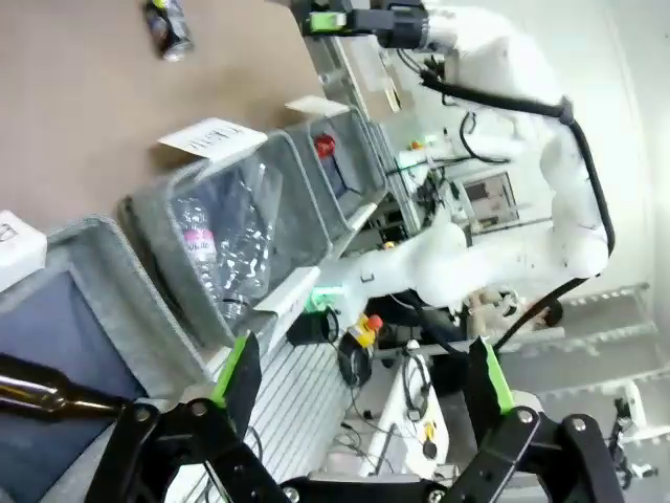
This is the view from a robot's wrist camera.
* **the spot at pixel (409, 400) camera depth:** 44.8 inches
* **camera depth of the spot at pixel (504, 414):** 3.6 inches
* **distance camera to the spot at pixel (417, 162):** 77.0 inches
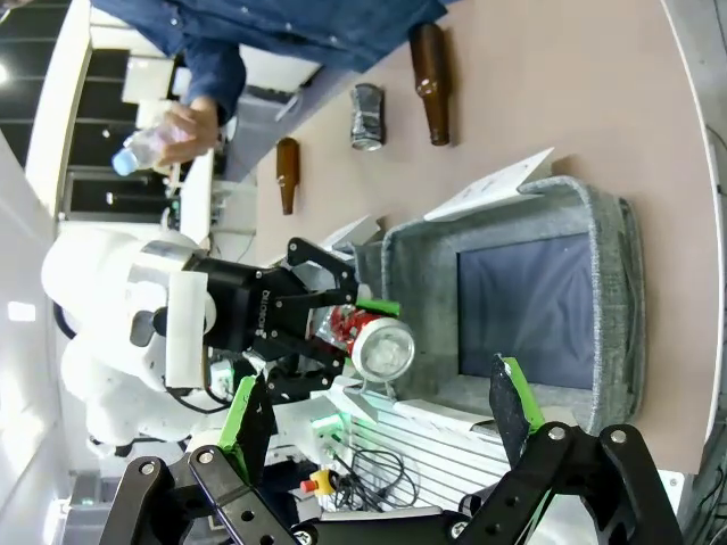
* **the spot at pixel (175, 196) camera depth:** 188.8 inches
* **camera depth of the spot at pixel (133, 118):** 185.5 inches
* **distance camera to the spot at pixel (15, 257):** 116.8 inches
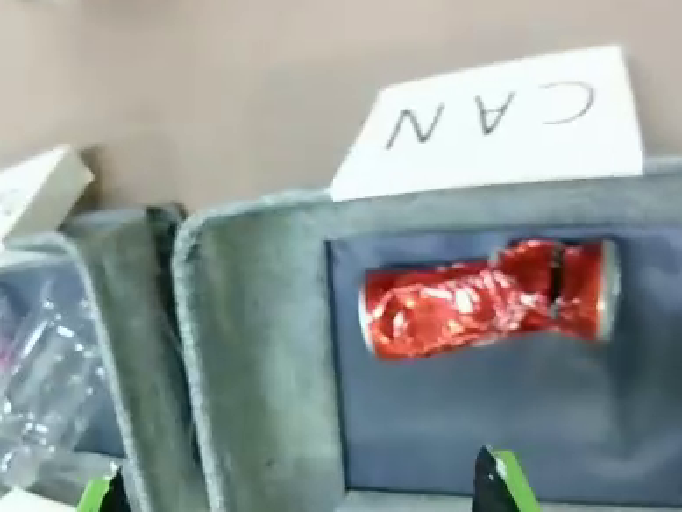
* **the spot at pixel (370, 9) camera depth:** 13.8 inches
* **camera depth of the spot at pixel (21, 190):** 15.5 inches
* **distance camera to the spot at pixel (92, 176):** 17.1 inches
